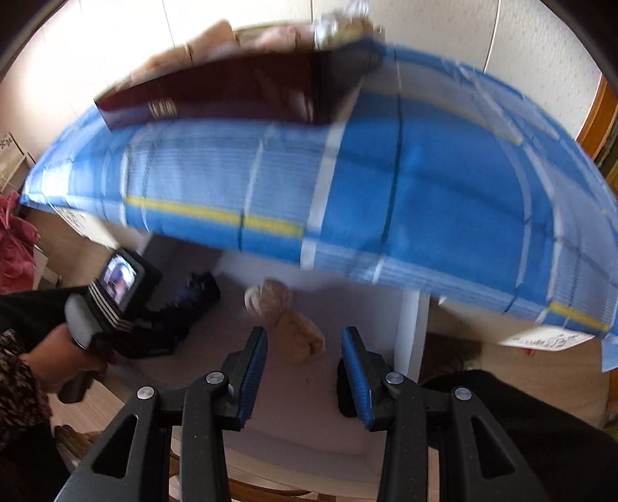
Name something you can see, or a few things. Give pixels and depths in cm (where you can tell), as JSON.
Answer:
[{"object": "pink cloth", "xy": [15, 239]}, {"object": "dark red booklet", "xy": [231, 92]}, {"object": "blue checked cloth", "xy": [386, 185], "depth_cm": 13.2}]

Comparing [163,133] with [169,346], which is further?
[169,346]

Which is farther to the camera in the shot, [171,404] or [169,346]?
[169,346]

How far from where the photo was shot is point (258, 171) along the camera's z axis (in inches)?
5.53

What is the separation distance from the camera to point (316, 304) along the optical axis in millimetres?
368

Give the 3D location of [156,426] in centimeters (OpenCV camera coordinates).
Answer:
(-4.7, 5.2, 5.3)

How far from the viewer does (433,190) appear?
0.130 m

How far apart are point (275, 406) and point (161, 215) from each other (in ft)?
0.961

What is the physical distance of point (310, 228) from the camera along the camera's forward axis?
0.448ft

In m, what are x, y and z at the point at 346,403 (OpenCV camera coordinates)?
(0.062, 0.191, 0.292)

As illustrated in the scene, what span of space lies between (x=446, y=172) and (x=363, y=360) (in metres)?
0.135

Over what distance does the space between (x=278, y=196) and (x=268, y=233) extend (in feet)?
0.075

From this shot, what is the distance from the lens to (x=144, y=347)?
274mm

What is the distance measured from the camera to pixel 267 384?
0.320 metres

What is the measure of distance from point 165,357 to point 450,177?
0.440 meters

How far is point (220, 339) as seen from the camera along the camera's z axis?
0.347m

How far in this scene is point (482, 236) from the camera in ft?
0.405

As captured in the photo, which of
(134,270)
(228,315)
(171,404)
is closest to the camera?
(171,404)
